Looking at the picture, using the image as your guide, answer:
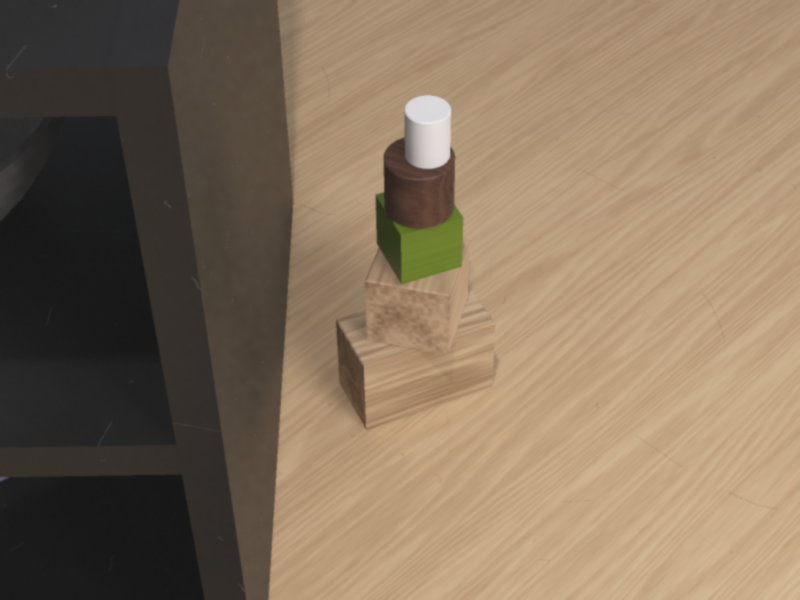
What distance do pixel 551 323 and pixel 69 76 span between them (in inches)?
15.49

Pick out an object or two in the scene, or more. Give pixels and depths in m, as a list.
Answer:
- cylinder (427, 132): 0.571 m

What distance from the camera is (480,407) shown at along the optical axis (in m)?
0.67

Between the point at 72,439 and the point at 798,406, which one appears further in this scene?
the point at 798,406

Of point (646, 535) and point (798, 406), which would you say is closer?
point (646, 535)

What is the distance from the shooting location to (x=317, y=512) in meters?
0.63

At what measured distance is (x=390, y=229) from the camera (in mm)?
609

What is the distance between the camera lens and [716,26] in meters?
0.89

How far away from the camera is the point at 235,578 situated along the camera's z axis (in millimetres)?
505

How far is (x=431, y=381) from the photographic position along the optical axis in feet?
2.17

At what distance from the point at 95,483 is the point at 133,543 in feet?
0.12

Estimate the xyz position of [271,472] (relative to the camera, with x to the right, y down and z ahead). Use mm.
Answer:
(-55, 74, 622)

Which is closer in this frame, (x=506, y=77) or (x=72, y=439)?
(x=72, y=439)

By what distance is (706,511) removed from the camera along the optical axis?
2.068ft

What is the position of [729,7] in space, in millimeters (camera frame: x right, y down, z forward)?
(205, -182, 906)

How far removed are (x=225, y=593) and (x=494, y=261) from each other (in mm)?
284

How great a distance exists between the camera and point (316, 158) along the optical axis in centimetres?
80.4

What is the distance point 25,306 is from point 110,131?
9.8 centimetres
